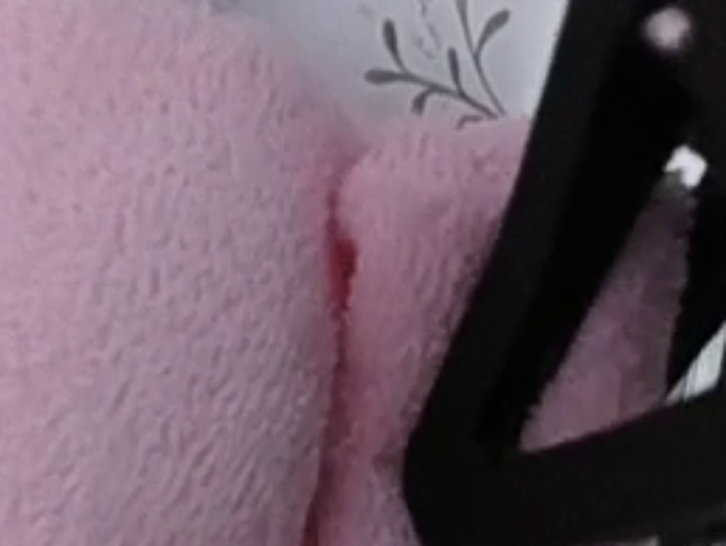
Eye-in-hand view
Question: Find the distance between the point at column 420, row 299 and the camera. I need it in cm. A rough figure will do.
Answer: approx. 11 centimetres

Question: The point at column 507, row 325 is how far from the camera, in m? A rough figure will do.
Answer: approx. 0.10 metres

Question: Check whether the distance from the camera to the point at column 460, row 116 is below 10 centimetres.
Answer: no

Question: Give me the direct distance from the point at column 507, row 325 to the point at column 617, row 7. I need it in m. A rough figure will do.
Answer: approx. 0.04 metres

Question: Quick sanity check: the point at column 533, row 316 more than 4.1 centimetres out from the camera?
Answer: yes

